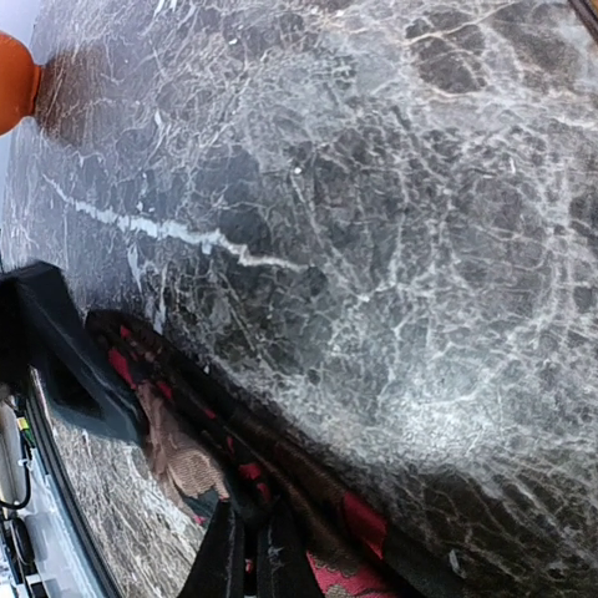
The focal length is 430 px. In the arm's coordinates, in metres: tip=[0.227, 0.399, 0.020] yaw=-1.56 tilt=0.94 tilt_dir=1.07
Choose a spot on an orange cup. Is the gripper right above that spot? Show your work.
Orange cup: pixel (9, 71)
Spot straight below the gripper: (280, 503)
Error right in the image ≈ -0.304 m
Error up in the image ≈ 0.249 m
Image right, in the arm's axes = (cos(yaw), sin(yaw)) = (cos(-1.56), sin(-1.56)) = (0.011, -1.000)
Image up, in the arm's axes = (-sin(yaw), cos(yaw)) = (1.000, 0.011)
Move = error right × image right + error up × image up = -0.304 × (0.011, -1.000) + 0.249 × (1.000, 0.011) = (0.246, 0.307) m
New position = tip + move = (0.227, 0.399) + (0.246, 0.307) = (0.473, 0.706) m
Distance to move = √(0.246² + 0.307²) = 0.393 m
Lined up (within 0.02 m)? 0.393 ≥ 0.02, so no
